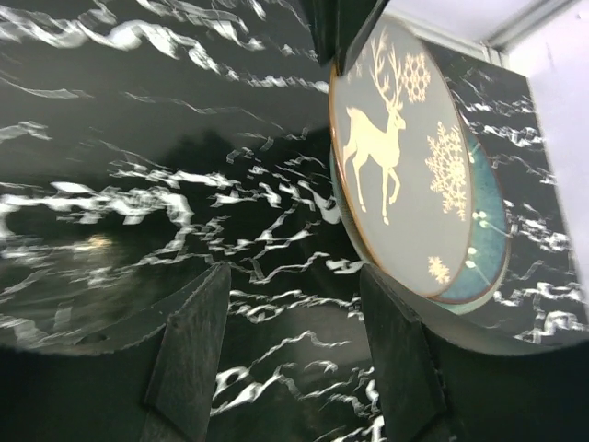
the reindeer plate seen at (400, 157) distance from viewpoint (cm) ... 27.9
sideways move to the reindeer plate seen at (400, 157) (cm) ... 8.2 right
